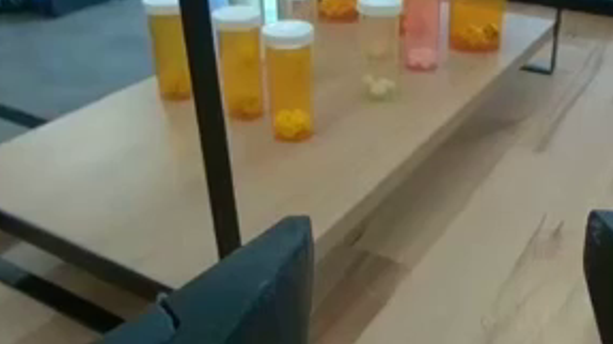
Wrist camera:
Input: Report the depth value at pixel (434, 174). [millimeters]
Output: Approx. 435 millimetres
Input: Along the viewing direction, how far away is pixel (359, 278)? [millimeters]
Output: Approx. 351 millimetres
Input: depth from camera for pixel (295, 58)
[millimeters]
Output: Approx. 369 millimetres
Input: What's the distance from my viewpoint to pixel (569, 67)? [millimeters]
Output: Approx. 569 millimetres
Input: Pixel (596, 285) is how far from the camera? [millimeters]
Output: Approx. 100 millimetres
Input: Are the camera and pixel (99, 137) separated by more than 240 millimetres? Return a boolean.
Output: True
Input: Camera distance of pixel (86, 142)? [millimeters]
Output: Approx. 393 millimetres
